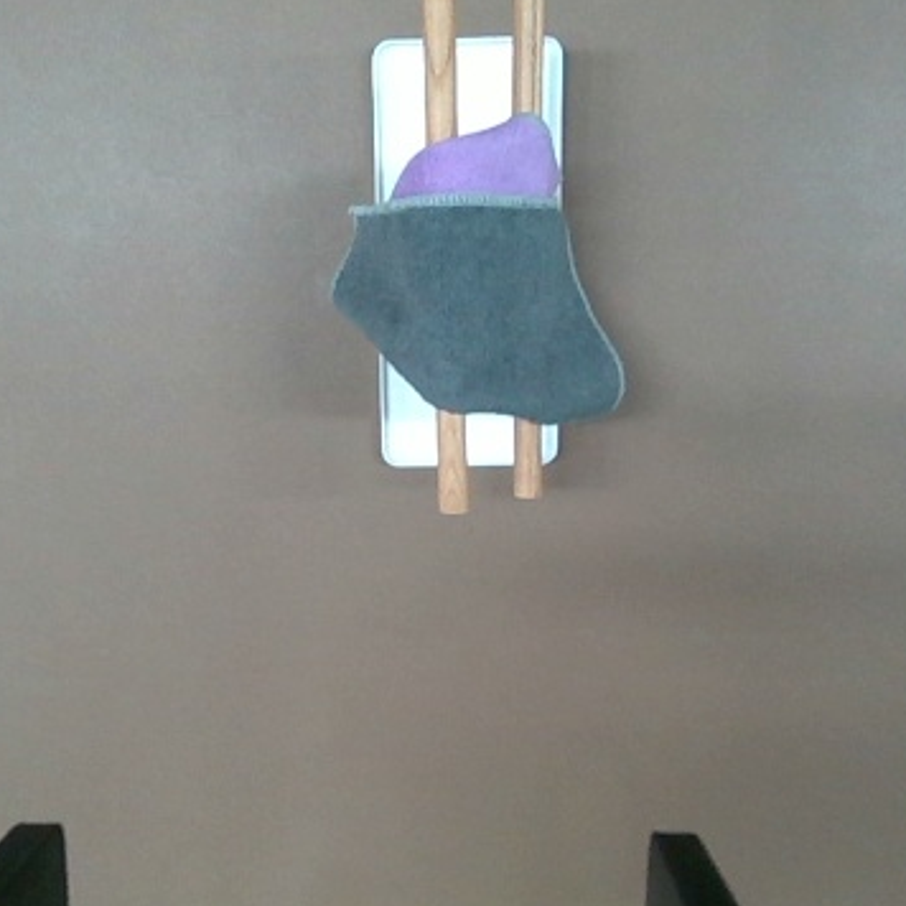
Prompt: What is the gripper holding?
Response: Nothing

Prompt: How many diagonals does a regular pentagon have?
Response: A regular pentagon has five diagonals.

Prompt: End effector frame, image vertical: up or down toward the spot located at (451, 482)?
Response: up

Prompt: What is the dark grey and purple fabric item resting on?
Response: Two wooden rods

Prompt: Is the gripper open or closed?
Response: Open

